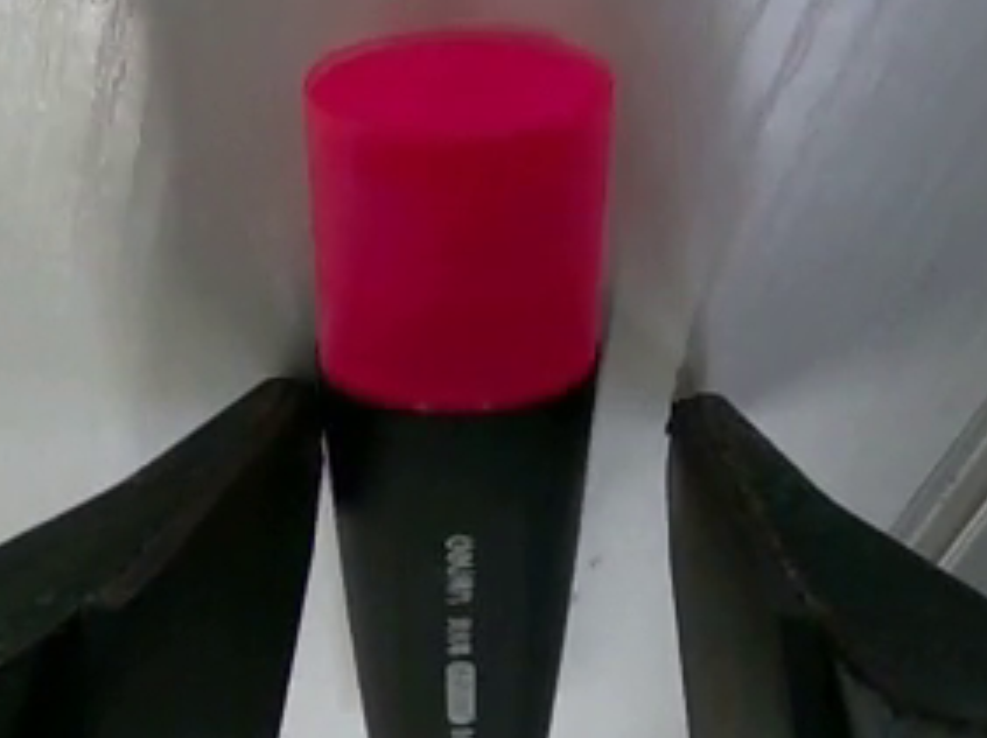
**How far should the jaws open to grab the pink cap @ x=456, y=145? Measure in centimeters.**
2.5 cm

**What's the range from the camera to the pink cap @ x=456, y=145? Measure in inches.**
4.3 in

